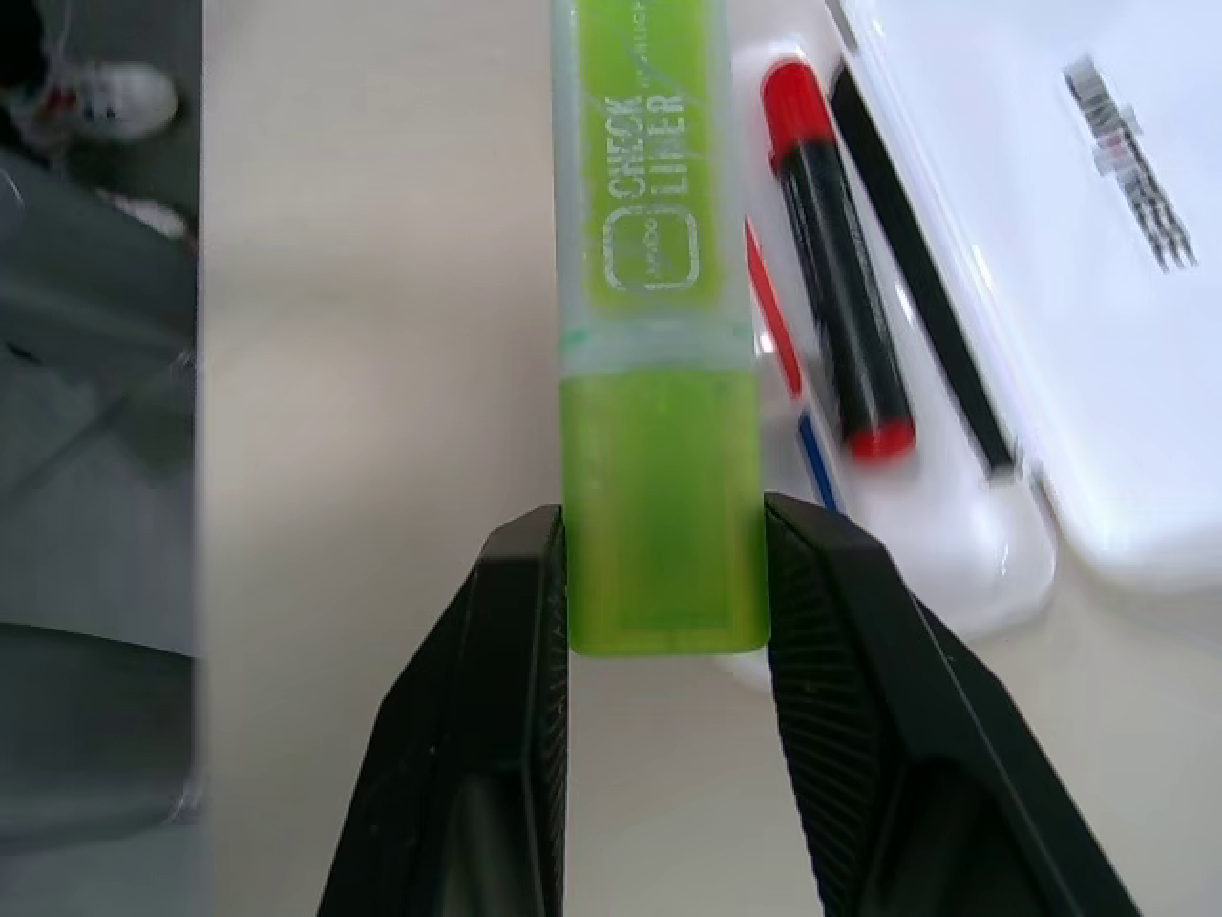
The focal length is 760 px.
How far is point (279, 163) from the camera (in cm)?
22.1
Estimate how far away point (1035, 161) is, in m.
0.195
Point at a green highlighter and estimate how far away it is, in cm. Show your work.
Position in the image: (659, 365)
Opposite edges: (559, 331), (752, 323)
Span in the image = √((752 - 559)² + (331 - 323)²) = 193 px
Physical span ≈ 2.4 cm
Depth = focal length · physical span / span in the image = 760 · 2.4 / 193 = 9.5 cm
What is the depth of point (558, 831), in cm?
7.0
